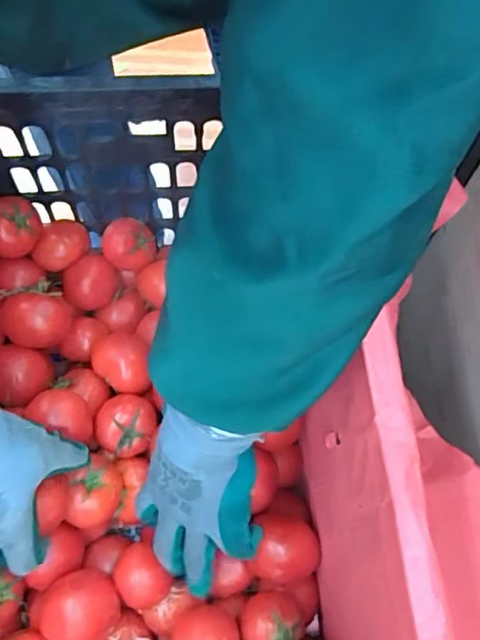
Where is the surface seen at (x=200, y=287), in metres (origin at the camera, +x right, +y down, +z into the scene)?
(-0.020, -0.017, 0.291)

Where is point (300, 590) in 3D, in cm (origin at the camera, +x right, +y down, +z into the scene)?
(5.0, 22.6, 48.7)

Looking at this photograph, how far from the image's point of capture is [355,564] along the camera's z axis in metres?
0.383

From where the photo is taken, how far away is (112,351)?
0.524 metres

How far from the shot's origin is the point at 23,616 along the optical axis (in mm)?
463

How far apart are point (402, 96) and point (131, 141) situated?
1.155 ft

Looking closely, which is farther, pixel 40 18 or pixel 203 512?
pixel 40 18

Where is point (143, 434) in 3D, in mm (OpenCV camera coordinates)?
(-84, 100, 499)

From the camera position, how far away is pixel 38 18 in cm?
48.1

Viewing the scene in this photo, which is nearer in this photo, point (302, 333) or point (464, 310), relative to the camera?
point (302, 333)

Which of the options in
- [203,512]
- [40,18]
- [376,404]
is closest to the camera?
[376,404]

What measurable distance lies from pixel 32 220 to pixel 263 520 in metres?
0.339

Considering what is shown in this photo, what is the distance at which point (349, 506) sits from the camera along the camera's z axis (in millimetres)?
390

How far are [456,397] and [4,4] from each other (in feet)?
1.688

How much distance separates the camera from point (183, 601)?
0.468 m

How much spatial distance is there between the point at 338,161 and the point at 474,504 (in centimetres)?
27.5

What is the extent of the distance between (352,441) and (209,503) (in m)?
0.112

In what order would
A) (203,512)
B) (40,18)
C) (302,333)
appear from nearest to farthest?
(302,333) → (203,512) → (40,18)

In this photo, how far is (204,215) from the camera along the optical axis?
0.929 ft

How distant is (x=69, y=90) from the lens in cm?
44.2

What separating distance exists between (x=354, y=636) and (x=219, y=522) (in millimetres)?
116

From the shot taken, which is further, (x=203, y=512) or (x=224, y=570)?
(x=224, y=570)

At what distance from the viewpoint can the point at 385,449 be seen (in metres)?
0.335
